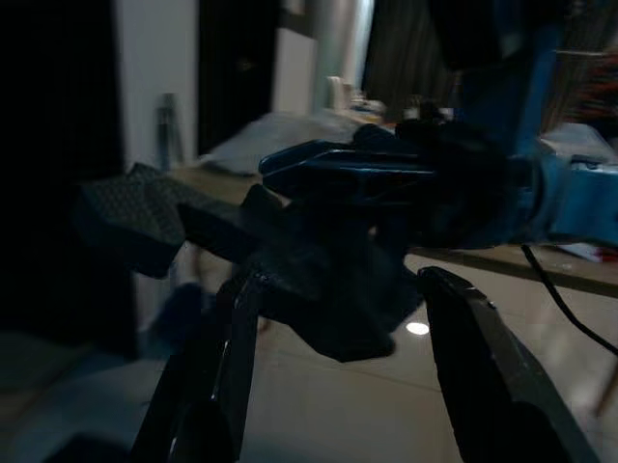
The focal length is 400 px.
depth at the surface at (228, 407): 7.0 cm.
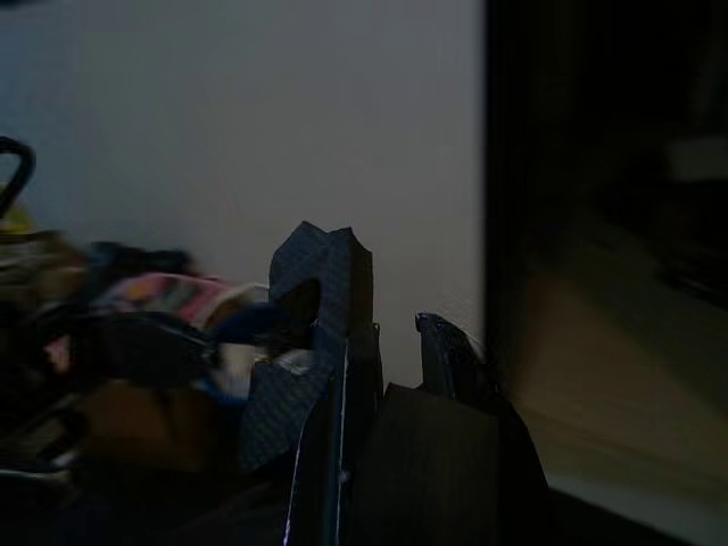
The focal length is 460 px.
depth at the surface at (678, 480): 82.5 cm.
